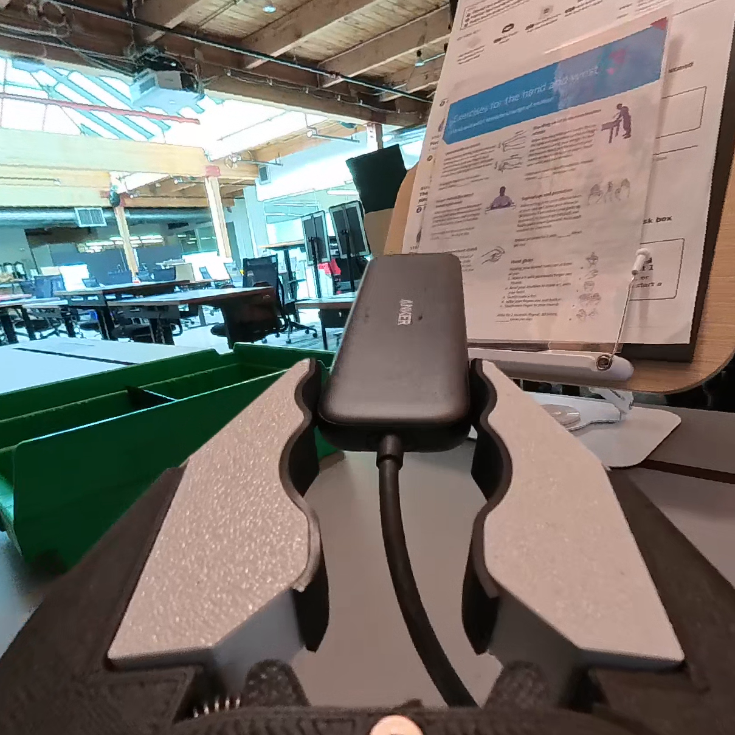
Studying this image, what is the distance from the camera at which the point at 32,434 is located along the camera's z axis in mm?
497

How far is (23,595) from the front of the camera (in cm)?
32.8

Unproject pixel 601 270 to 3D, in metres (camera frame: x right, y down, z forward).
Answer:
(0.186, -0.073, 0.382)

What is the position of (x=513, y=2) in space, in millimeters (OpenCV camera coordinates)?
(157, -378, 541)

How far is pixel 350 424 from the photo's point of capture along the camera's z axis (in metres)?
0.120

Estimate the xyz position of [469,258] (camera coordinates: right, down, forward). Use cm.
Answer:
(10.0, -10.1, 47.3)

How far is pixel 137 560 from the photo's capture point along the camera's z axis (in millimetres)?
74

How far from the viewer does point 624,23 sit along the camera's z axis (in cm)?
42.7

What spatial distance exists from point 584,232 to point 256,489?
0.394 meters

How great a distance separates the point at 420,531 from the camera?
345 millimetres

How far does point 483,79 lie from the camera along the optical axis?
0.525m

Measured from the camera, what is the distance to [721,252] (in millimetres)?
331

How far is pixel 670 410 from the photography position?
0.517 meters
